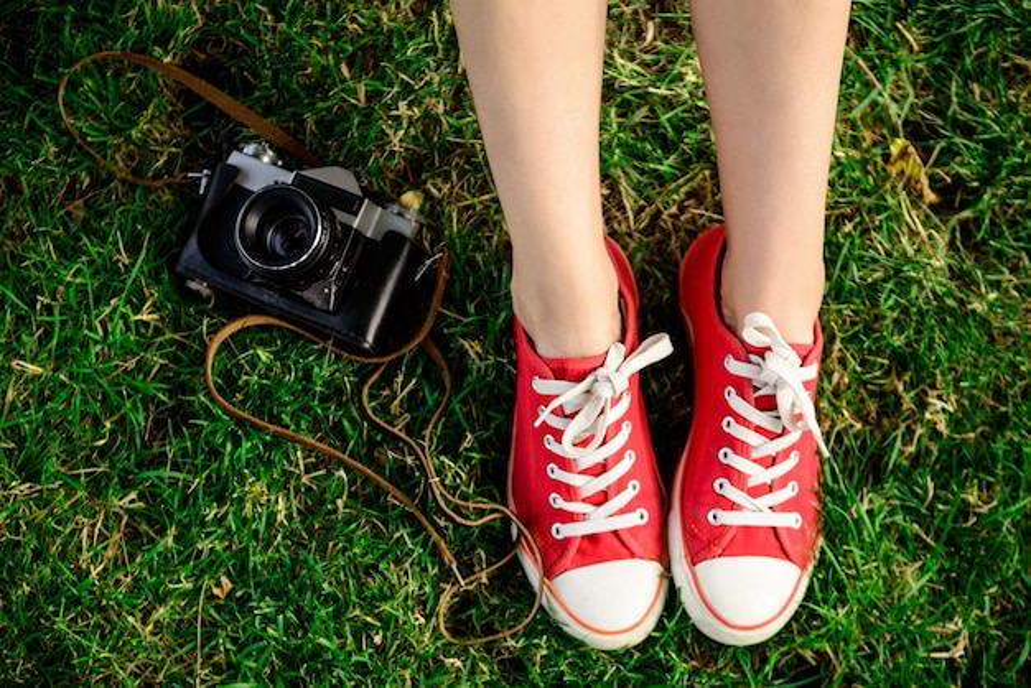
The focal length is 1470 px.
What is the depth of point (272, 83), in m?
0.960
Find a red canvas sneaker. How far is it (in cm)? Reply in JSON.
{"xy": [745, 468], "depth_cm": 85.1}
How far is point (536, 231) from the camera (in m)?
0.772
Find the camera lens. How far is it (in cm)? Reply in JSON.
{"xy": [285, 236], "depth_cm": 88.5}
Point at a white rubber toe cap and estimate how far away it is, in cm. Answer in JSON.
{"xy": [746, 596], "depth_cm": 85.1}
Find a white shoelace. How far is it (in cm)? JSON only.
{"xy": [774, 422], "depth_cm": 84.3}
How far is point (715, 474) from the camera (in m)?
0.858
